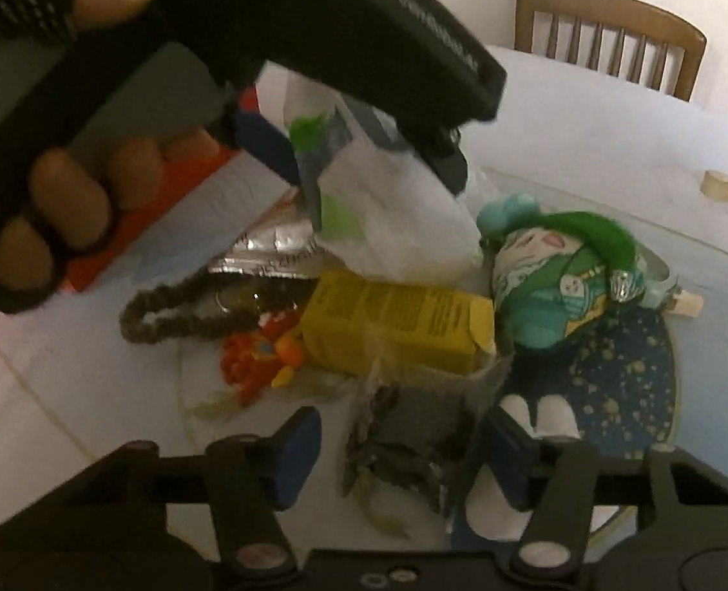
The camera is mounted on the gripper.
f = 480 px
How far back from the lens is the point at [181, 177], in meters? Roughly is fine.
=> 0.30m
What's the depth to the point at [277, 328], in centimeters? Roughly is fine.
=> 20cm
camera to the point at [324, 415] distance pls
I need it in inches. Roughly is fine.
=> 7in
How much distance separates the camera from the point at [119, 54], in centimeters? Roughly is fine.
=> 9cm
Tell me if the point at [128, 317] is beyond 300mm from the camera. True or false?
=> false
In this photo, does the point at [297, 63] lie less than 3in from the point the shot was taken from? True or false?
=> false
